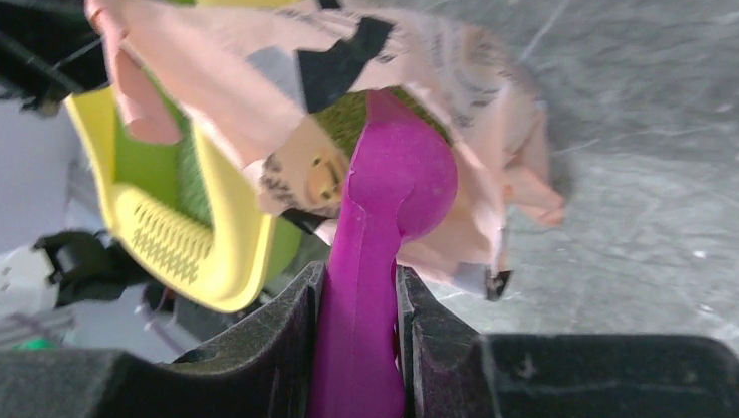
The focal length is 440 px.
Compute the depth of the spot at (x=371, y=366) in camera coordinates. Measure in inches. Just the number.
4

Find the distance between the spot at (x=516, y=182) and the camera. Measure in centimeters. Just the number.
31

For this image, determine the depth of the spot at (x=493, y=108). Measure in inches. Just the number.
8

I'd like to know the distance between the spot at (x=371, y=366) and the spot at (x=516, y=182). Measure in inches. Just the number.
9

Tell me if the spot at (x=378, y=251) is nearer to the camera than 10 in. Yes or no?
Yes

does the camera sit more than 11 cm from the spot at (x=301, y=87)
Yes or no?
Yes

